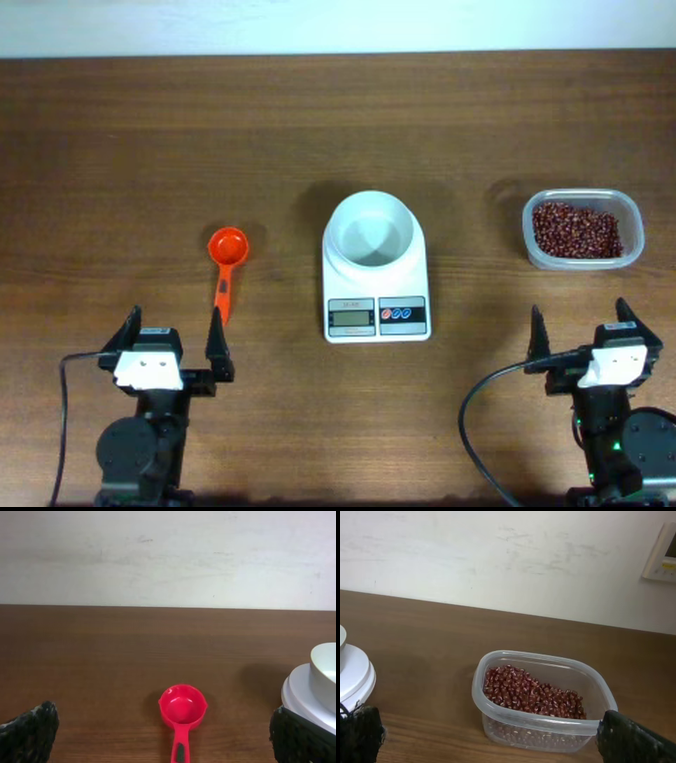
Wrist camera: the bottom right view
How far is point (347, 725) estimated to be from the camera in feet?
0.233

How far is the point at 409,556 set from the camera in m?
0.554

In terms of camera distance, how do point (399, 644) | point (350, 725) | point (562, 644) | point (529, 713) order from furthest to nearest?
point (562, 644), point (399, 644), point (529, 713), point (350, 725)

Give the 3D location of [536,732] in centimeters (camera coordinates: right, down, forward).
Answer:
(3.0, 10.3, 24.6)

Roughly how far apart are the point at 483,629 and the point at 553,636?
166mm

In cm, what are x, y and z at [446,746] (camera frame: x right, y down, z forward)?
(-7.1, 12.7, 25.9)

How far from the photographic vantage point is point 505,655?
31.2 cm

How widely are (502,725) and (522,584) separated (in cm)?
41.6

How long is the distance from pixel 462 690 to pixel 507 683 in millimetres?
97

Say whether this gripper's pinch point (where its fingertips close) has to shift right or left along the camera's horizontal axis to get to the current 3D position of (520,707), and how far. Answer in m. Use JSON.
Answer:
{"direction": "right", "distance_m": 0.020}

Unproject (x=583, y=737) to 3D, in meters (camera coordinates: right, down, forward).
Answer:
(0.081, 0.108, 0.250)

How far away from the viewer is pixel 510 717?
22.2 cm

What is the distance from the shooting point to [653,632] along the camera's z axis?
65.0 centimetres

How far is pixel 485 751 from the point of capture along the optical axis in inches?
10.32

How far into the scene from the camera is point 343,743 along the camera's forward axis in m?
0.068

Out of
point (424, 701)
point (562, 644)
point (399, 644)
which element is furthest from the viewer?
point (562, 644)

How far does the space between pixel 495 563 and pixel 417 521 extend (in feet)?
0.669

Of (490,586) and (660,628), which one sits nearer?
(490,586)

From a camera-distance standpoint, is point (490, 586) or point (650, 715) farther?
point (490, 586)

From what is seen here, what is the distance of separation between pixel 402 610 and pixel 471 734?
0.386 m

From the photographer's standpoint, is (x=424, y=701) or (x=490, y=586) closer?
(x=424, y=701)

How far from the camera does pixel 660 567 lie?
1.844 ft

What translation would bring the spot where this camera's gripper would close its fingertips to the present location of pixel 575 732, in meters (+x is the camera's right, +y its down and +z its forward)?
(0.072, 0.058, 0.132)

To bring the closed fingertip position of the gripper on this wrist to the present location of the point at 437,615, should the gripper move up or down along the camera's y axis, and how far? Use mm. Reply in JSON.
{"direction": "up", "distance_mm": 86}

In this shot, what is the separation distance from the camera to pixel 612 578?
0.581 metres

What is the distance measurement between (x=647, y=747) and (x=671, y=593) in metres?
0.661

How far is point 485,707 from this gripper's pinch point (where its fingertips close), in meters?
0.139
